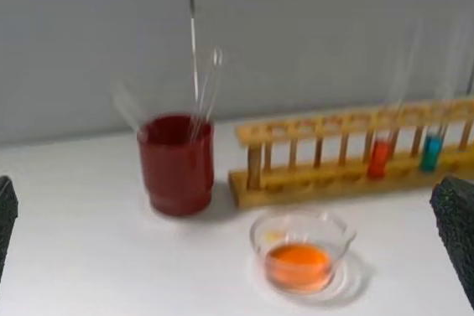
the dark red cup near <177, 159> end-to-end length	4.4in
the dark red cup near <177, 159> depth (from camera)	21.3in
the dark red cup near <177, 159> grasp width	2.9in
